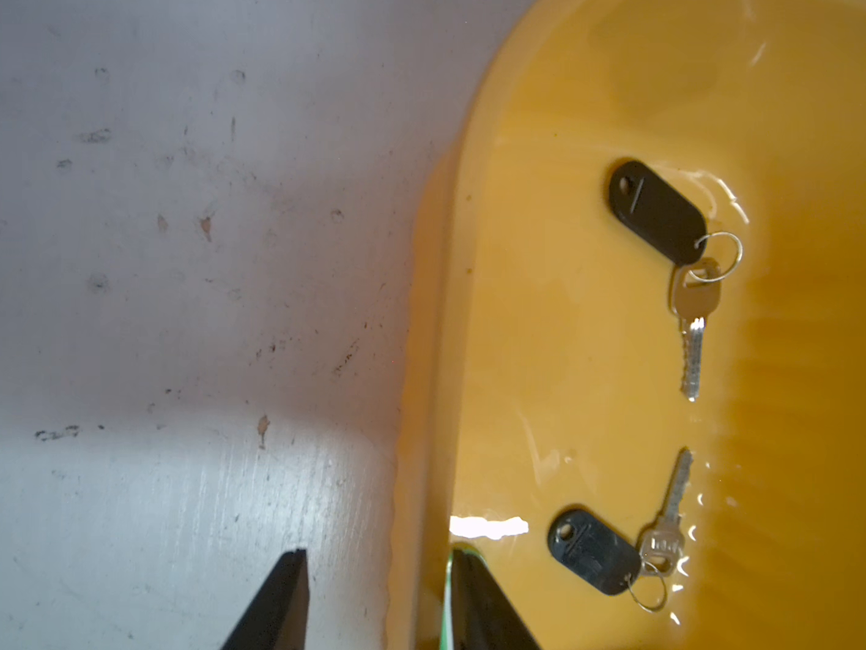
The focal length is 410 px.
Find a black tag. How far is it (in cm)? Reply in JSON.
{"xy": [649, 207], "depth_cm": 14.4}
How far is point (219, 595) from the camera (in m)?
0.141
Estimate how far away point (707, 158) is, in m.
0.145
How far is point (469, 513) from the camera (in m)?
0.152
